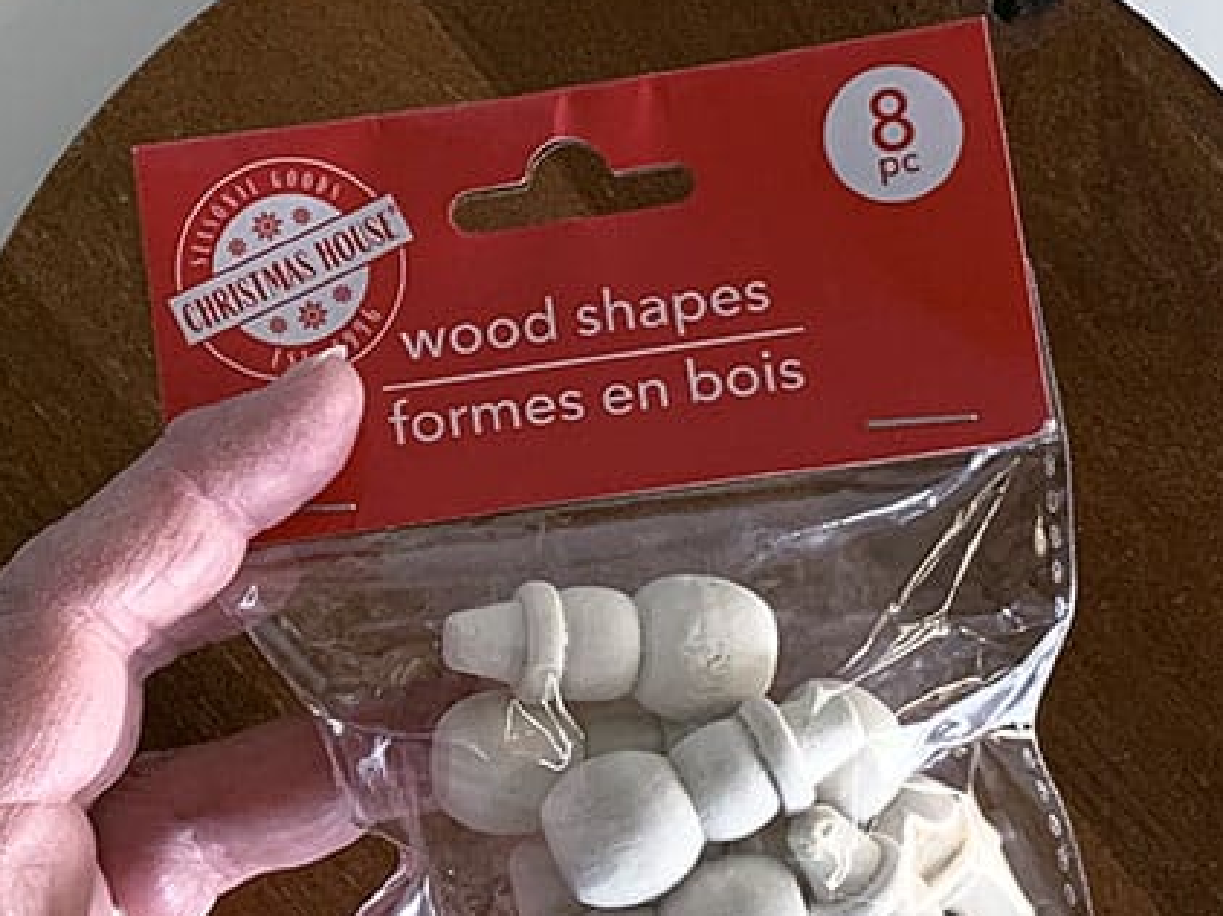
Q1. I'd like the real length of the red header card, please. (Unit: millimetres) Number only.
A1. 106

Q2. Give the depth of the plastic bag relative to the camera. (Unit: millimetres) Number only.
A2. 357

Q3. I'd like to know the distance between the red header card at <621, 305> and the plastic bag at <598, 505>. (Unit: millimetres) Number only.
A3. 27

